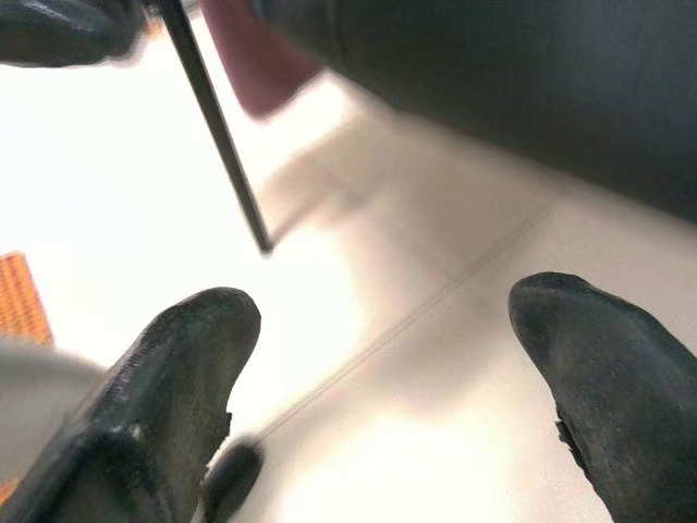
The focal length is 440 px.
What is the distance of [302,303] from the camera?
0.79 m

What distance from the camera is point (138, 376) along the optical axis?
0.06m

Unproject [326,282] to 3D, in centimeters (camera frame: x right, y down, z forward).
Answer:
(-3.9, 4.9, 81.4)

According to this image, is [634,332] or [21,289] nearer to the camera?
[634,332]

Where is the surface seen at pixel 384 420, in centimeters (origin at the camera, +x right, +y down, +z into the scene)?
(5.7, 24.6, 65.9)

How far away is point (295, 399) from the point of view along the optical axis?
0.69 m

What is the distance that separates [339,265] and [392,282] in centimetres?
10.6

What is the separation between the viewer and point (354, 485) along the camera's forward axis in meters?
0.61

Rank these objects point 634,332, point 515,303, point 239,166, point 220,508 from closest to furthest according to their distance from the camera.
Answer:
point 634,332 → point 515,303 → point 220,508 → point 239,166

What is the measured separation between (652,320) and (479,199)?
86.2 cm

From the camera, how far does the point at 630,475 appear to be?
66 mm

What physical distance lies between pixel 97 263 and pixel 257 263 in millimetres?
323

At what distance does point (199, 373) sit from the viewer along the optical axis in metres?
0.07

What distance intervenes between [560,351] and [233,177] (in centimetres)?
76.6

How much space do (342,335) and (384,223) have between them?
251mm

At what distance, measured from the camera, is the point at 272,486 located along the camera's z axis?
61.2cm

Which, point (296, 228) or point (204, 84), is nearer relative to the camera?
point (204, 84)

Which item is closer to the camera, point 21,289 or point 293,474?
point 293,474

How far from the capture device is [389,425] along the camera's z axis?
2.144 ft

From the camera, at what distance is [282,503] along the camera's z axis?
59.8 cm

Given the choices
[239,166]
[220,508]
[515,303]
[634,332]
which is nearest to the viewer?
[634,332]

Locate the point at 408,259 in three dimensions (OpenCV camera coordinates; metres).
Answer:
(0.118, 0.006, 0.838)

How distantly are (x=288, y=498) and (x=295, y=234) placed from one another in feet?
1.54
